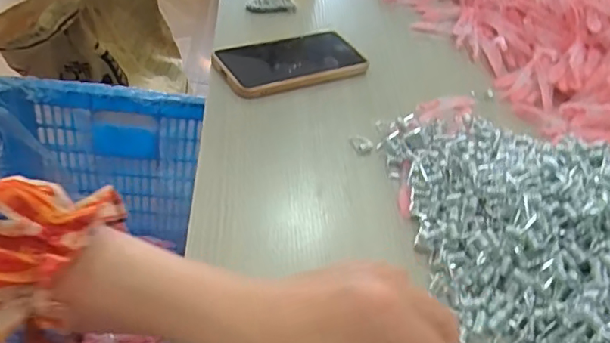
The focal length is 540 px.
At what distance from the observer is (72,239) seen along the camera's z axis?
0.292 meters

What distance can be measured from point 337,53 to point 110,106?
0.594 m

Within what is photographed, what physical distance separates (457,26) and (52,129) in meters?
0.762

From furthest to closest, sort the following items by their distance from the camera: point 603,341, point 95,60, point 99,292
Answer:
point 95,60
point 603,341
point 99,292

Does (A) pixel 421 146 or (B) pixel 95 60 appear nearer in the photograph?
(A) pixel 421 146

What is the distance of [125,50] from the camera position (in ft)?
4.403

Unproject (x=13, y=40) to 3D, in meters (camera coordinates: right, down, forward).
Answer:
(-0.537, -0.242, 1.000)

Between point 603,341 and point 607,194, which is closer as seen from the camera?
point 603,341

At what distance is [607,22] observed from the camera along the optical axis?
2.094 feet

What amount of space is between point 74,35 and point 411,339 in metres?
1.191

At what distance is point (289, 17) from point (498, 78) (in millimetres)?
257

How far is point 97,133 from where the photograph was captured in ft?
3.450

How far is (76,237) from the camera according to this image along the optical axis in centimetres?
29.2

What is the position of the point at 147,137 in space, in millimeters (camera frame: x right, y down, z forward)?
(-310, -68, 1072)

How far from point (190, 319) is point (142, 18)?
1289 mm

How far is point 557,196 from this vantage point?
0.409 meters

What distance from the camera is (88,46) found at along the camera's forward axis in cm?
125.7

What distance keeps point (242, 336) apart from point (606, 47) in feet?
1.888

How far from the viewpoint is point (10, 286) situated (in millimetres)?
282

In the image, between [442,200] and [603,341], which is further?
[442,200]

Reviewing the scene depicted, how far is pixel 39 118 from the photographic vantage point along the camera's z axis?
1.015m

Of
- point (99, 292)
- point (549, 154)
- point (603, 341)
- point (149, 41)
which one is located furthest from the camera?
point (149, 41)

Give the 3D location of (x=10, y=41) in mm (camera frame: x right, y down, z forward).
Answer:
(-540, -238, 998)
